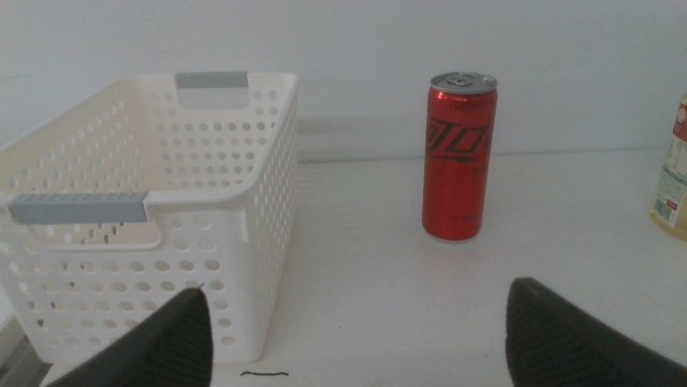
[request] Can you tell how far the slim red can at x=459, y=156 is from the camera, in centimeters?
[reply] It's about 40.8 cm away.
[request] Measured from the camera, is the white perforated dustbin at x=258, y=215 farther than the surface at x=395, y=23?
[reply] nope
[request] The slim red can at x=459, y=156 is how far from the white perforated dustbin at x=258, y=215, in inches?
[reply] The distance is about 7.4 in.
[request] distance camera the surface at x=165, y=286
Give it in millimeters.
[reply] About 301 mm from the camera.
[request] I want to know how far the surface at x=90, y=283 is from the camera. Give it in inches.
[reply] Looks like 11.7 in.
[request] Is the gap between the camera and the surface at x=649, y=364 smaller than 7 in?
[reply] yep
